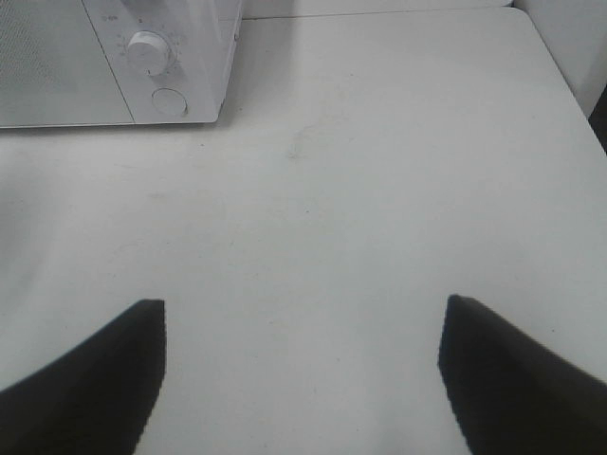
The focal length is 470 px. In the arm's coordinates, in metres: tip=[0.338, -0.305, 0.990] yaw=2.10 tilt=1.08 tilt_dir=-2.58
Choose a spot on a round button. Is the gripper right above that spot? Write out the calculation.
Round button: at (148, 51)
Going straight down, the gripper lands: below the picture
Error right in the picture ≈ -0.143 m
Error up in the picture ≈ 0.338 m
Picture right, in the arm's axes = (cos(yaw), sin(yaw)) = (cos(2.10), sin(2.10)) = (-0.505, 0.863)
Picture up, in the arm's axes = (-sin(yaw), cos(yaw)) = (-0.863, -0.505)
Move = error right × picture right + error up × picture up = -0.143 × (-0.505, 0.863) + 0.338 × (-0.863, -0.505) = (-0.219, -0.294) m
New position = tip + move = (0.338, -0.305) + (-0.219, -0.294) = (0.119, -0.599) m
Distance to move = √((-0.219)² + (-0.294)²) = 0.367 m
Lined up (within 0.02 m)? 0.367 ≥ 0.02, so no
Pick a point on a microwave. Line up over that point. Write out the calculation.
Microwave: at (85, 62)
Going straight down, the gripper lands: below the picture
Error right in the picture ≈ -0.213 m
Error up in the picture ≈ 0.359 m
Picture right, in the arm's axes = (cos(yaw), sin(yaw)) = (cos(2.10), sin(2.10)) = (-0.505, 0.863)
Picture up, in the arm's axes = (-sin(yaw), cos(yaw)) = (-0.863, -0.505)
Move = error right × picture right + error up × picture up = -0.213 × (-0.505, 0.863) + 0.359 × (-0.863, -0.505) = (-0.202, -0.365) m
New position = tip + move = (0.338, -0.305) + (-0.202, -0.365) = (0.136, -0.670) m
Distance to move = √((-0.202)² + (-0.365)²) = 0.417 m
Lined up before moving (within 0.02 m)? 0.417 ≥ 0.02, so no
